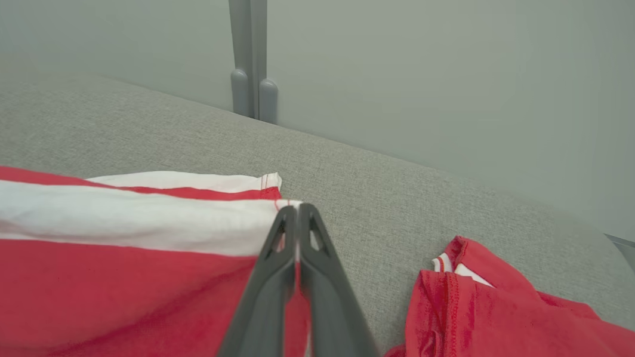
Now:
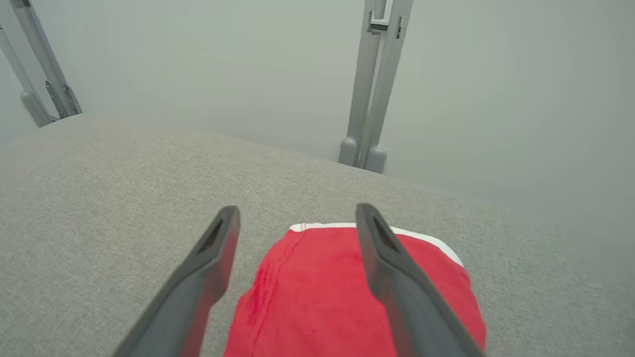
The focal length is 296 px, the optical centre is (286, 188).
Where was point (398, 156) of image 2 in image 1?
[287, 92]
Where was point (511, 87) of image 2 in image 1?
[386, 12]
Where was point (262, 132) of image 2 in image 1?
[148, 64]
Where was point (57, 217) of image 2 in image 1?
out of view
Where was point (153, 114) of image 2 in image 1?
[29, 43]
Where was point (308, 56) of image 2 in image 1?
out of view
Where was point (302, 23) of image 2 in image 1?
out of view
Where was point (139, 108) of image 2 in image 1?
[13, 36]
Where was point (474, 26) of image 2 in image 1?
out of view
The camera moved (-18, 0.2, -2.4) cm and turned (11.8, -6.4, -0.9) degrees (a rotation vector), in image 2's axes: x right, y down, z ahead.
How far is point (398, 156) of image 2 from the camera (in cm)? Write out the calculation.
Same point in image 1: (287, 92)
Lens distortion: small
With the camera's turn undone = (287, 92) rotated by (-11.8, 6.4, 0.9) degrees = (321, 156)
Shift in x = 321 - 398 = -77 px
Pixels from centre = 321 - 286 = 35 px
Depth = (focal length * move right - pixels from centre * move ahead) / shift = (296 * (-18) - 35 * (-2.4)) / (-77) = (-5328 - (-84)) / (-77) = -5244 / (-77) = 68.1 cm
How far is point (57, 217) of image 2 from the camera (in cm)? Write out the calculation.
Same point in image 1: out of view, so can't triangulate
Depth by eye ~ 32.3 cm
